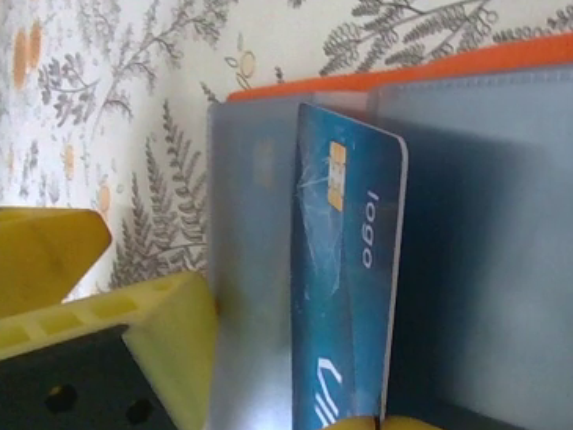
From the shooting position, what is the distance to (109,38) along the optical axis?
272 mm

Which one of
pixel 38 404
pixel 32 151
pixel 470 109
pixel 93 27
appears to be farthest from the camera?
pixel 32 151

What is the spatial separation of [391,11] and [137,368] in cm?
9.2

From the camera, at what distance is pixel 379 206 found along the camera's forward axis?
0.091 meters

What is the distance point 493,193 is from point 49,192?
1.016ft

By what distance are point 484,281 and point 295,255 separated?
1.61 inches

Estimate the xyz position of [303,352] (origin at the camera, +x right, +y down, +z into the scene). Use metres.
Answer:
(0.003, 0.026, 0.116)

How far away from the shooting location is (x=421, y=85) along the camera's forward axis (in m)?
0.100

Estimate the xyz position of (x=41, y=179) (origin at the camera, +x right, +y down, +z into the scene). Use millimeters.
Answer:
(-137, -20, 366)

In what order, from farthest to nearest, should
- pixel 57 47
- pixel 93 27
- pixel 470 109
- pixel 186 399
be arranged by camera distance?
pixel 57 47 → pixel 93 27 → pixel 186 399 → pixel 470 109

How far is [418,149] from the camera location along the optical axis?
0.100 m

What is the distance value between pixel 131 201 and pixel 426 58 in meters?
0.161

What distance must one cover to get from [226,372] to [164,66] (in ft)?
0.371

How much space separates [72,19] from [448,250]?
27.7cm

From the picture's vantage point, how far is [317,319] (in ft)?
0.361

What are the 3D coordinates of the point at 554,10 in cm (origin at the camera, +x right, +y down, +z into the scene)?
(4.2, -3.3, 9.2)

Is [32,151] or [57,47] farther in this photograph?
[32,151]

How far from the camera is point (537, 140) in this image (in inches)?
3.11

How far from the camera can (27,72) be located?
0.397 m

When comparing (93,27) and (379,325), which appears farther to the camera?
(93,27)

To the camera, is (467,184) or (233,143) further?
(233,143)

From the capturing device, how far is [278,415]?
0.142 metres

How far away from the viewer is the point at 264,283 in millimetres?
146
